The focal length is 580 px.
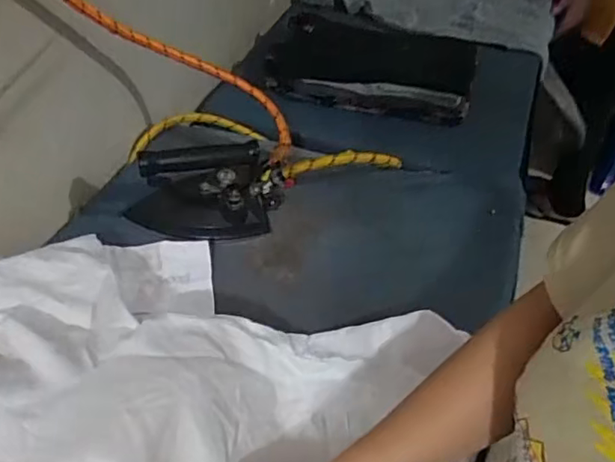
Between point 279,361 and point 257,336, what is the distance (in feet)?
0.112

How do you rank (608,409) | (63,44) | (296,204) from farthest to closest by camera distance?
(296,204) → (63,44) → (608,409)

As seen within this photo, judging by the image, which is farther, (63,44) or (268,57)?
(268,57)

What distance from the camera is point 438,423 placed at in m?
0.425

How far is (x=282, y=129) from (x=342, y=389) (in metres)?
0.397

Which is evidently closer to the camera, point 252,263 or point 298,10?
point 252,263

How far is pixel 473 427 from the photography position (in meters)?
0.420

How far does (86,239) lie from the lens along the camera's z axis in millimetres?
707

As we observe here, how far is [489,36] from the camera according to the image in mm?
1358

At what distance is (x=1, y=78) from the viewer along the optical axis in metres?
0.632

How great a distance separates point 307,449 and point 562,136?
117.9cm

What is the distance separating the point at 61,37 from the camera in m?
0.696

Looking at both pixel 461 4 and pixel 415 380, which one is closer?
pixel 415 380

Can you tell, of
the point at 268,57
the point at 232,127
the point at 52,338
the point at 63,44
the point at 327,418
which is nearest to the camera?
the point at 52,338

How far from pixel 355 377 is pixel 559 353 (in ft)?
1.153

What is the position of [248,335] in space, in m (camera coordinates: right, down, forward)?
(-0.062, 0.109, 0.611)

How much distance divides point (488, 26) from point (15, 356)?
1274 mm

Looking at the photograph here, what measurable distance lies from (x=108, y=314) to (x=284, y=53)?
2.370ft

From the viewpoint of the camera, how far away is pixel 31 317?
1.886 feet

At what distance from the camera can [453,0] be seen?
4.831ft

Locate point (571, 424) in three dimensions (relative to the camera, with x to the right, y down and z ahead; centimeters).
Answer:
(12.9, 9.4, 28.8)

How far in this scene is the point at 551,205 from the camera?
203.8cm

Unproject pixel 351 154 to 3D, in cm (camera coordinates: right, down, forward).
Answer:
(6.1, -10.8, 81.9)
